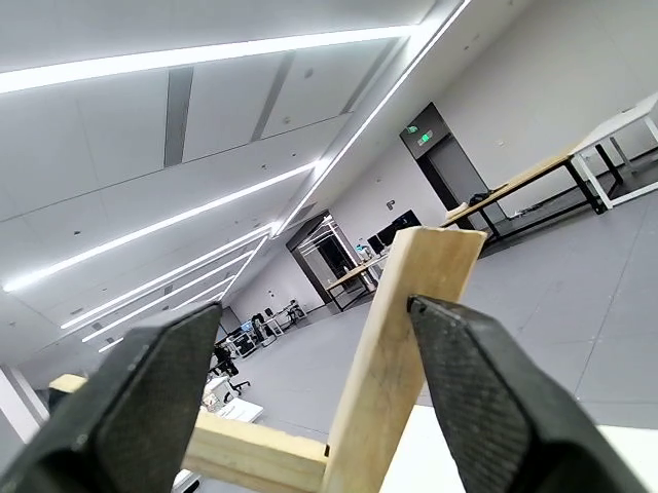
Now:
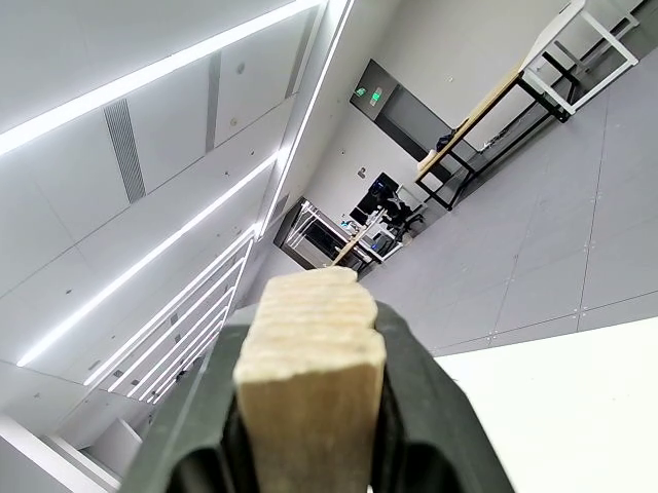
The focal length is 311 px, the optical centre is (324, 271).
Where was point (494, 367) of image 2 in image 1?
hidden
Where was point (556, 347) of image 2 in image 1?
hidden
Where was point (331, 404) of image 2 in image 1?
moved
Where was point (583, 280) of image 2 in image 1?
[584, 373]
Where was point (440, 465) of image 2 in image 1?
on the gripper
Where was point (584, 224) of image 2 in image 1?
[598, 317]
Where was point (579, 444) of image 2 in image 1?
out of view
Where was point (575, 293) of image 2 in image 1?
[572, 382]
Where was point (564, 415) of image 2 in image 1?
out of view
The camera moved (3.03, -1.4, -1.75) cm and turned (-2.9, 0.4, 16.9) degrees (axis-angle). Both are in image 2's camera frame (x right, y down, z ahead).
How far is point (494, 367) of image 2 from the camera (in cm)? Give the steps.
In image 1: hidden, so can't triangulate
Depth by eye ≈ 44.5 cm
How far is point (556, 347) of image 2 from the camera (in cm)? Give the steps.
In image 1: hidden, so can't triangulate
Depth by eye ≈ 37.8 cm
